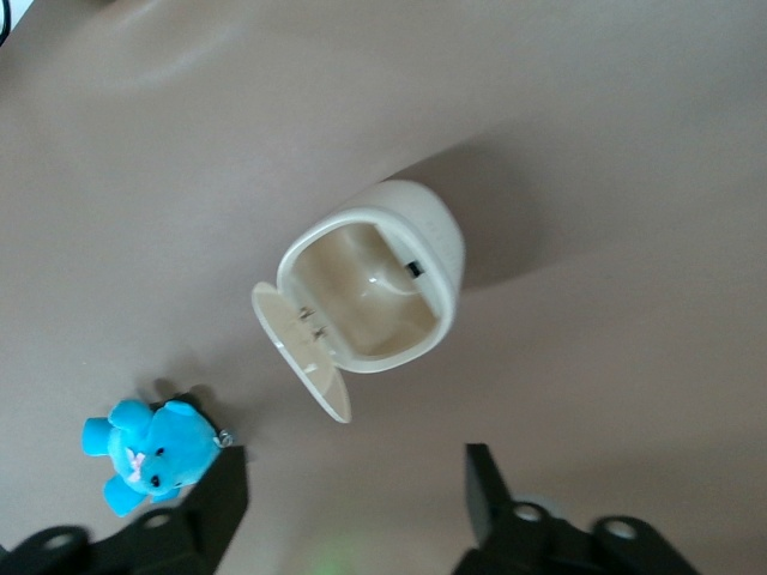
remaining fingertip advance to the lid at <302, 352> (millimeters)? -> The lid at <302, 352> is 212 mm ahead.
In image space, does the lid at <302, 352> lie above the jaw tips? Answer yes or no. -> Yes.
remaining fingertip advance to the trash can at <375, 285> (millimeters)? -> The trash can at <375, 285> is 301 mm ahead.
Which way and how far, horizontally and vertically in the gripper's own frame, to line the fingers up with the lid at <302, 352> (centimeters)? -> You'd move 6.0 cm to the left and 2.6 cm down.
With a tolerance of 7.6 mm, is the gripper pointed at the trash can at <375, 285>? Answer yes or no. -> No.
